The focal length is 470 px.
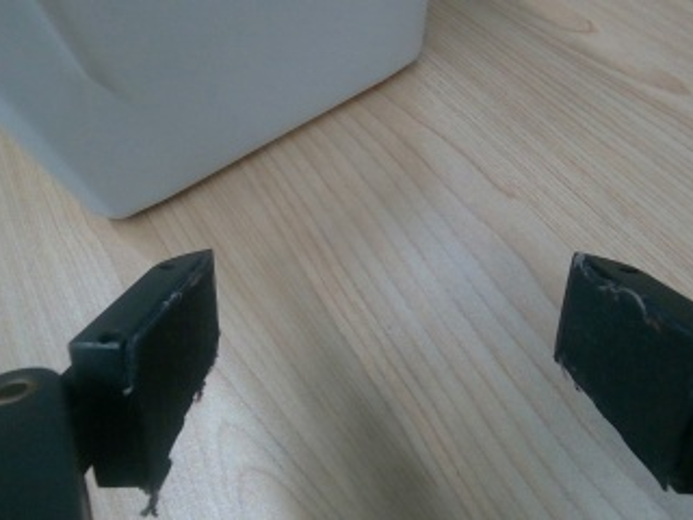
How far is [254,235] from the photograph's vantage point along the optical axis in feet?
0.579

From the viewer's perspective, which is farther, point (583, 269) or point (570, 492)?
point (570, 492)

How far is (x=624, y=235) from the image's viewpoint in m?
0.168

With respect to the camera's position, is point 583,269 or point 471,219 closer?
point 583,269

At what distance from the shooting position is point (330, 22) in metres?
0.161

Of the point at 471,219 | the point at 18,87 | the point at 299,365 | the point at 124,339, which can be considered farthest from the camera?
the point at 471,219

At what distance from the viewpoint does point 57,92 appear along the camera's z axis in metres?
0.124

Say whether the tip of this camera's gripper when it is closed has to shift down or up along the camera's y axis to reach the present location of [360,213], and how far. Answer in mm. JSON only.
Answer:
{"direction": "up", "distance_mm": 24}

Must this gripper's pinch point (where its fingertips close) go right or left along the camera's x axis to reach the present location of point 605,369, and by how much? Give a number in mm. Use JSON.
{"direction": "right", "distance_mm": 38}

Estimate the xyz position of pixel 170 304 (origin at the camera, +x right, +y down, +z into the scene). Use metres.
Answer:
(-0.028, 0.007, 0.075)

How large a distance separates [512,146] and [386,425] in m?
0.120

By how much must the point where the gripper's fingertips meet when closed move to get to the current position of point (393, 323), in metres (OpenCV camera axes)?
(0.008, 0.015, 0.045)

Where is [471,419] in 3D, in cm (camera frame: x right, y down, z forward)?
(3.8, 4.8, 14.2)

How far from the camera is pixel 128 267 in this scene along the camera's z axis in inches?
6.82

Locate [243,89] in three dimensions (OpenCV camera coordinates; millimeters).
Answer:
(-35, -58, 161)

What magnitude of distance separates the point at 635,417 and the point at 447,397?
7.2cm

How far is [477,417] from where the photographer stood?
0.467 feet

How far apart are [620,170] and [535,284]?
2.46 inches

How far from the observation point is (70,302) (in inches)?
6.60

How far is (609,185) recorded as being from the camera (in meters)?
0.178

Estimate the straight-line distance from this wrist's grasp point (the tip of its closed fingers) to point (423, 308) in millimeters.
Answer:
51

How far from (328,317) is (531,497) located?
0.262ft

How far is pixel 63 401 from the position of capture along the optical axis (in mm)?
60

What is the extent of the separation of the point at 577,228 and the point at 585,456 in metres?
0.078

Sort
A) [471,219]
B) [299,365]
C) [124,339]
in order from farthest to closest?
[471,219], [299,365], [124,339]

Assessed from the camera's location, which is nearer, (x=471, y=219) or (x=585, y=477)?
(x=585, y=477)

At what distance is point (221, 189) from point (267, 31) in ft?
0.210
